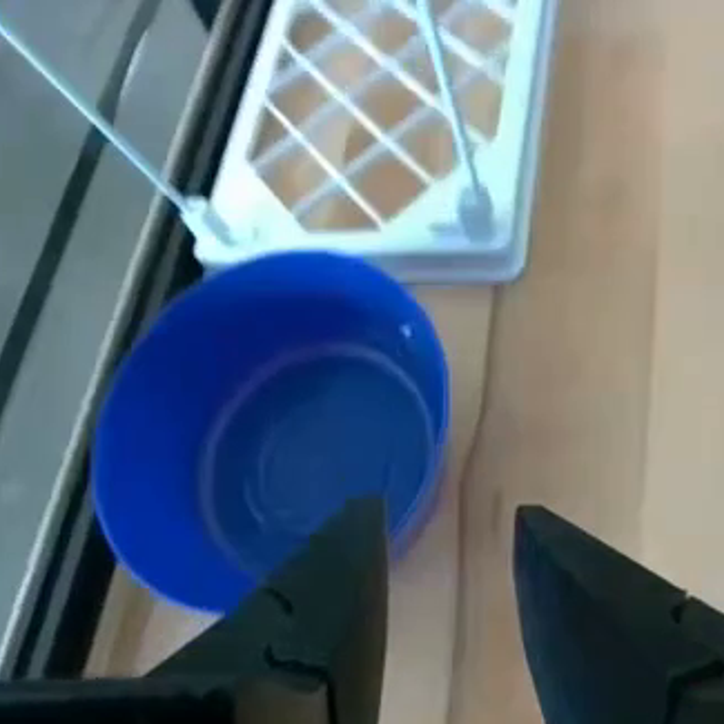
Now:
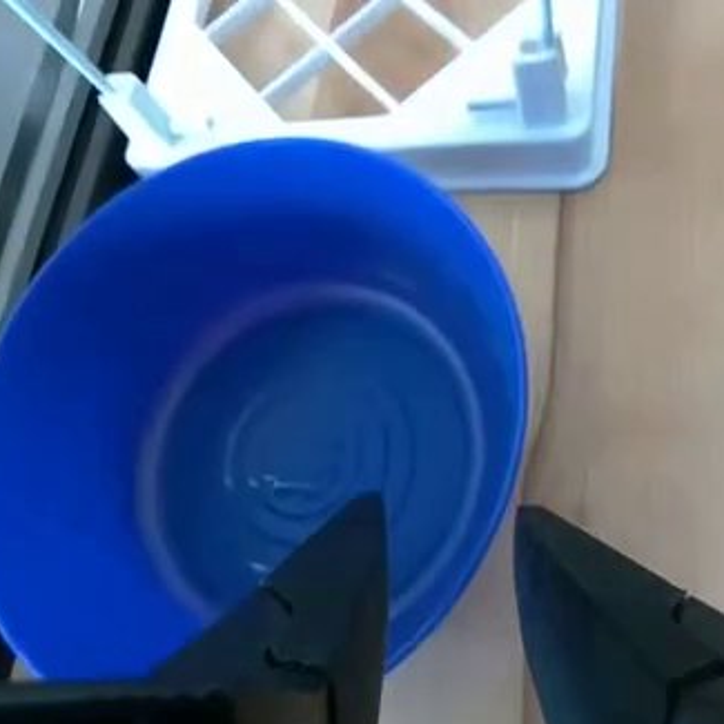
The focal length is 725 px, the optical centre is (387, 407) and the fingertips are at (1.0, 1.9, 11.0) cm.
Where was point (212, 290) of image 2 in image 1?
[255, 349]
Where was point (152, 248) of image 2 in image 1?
[218, 319]
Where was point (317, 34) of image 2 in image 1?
[332, 171]
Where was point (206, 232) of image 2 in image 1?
[254, 310]
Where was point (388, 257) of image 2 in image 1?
[374, 328]
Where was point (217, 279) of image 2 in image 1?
[259, 341]
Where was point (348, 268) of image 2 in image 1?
[346, 333]
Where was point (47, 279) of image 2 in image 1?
[146, 344]
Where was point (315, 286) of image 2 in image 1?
[322, 345]
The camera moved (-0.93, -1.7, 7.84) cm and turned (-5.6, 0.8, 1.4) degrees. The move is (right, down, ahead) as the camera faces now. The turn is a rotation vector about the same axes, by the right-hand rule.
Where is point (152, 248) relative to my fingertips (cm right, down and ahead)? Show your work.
Same point in image 1: (218, 319)
Lens distortion: small
Without the rotation = (218, 319) rotated by (5.6, -0.8, -1.4) degrees = (201, 250)
Parallax in x = 201 - 152 = 49 px
Pixels from centre = 201 - 387 = -186 px
Depth = (focal length * move right - pixels from centre * move ahead) / parallax = (725 * (-0.93) - (-186) * 7.84) / 49 = (-674.25 - (-1458.24)) / 49 = 783.99 / 49 = 16.0 cm
Right of the camera = (x - centre x) * depth / focal length = (152 - 387) * 16.0 / 725 = -5.2 cm
Down from the camera = (y - centre y) * depth / focal length = (248 - 407) * 16.0 / 725 = -3.5 cm
Offset = (right, down, depth) - fingertips = (-5.2, -3.5, 16.0) - (1.0, 1.9, 11.0) = (-6.2, -5.4, 5.0) cm
Between the fingers? no
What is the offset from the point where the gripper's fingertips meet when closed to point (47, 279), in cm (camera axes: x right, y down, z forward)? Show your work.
Same point in image 1: (146, 344)
Lens distortion: small
Without the rotation = (146, 344) rotated by (5.6, -0.8, -1.4) degrees = (129, 277)
Parallax in x = 129 - 47 = 82 px
Pixels from centre = 129 - 387 = -258 px
Depth = (focal length * move right - pixels from centre * move ahead) / parallax = (725 * (-0.93) - (-258) * 7.84) / 82 = (-674.25 - (-2022.72)) / 82 = 1348.47 / 82 = 16.4 cm
Right of the camera = (x - centre x) * depth / focal length = (47 - 387) * 16.4 / 725 = -7.7 cm
Down from the camera = (y - centre y) * depth / focal length = (279 - 407) * 16.4 / 725 = -2.9 cm
Offset = (right, down, depth) - fingertips = (-7.7, -2.9, 16.4) - (1.0, 1.9, 11.0) = (-8.7, -4.8, 5.4) cm
Between the fingers? no
